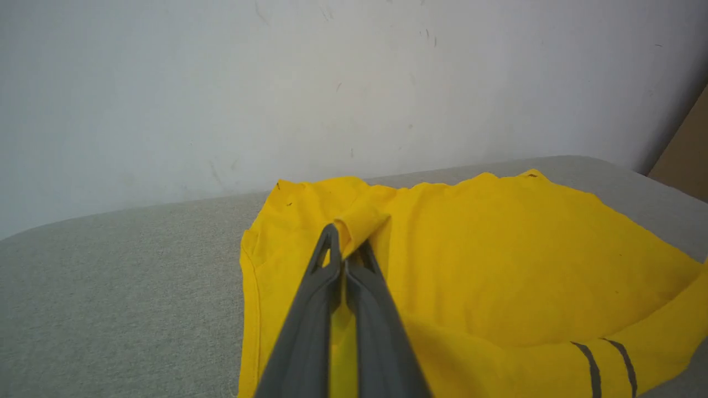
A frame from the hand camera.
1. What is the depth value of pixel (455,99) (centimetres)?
55.1 cm
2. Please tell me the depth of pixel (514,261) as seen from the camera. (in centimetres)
25.4 cm
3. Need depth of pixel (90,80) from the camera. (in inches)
15.0 in
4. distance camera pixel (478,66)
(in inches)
20.8 in
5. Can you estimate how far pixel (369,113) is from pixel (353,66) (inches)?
3.6 in
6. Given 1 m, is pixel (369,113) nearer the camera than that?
Yes
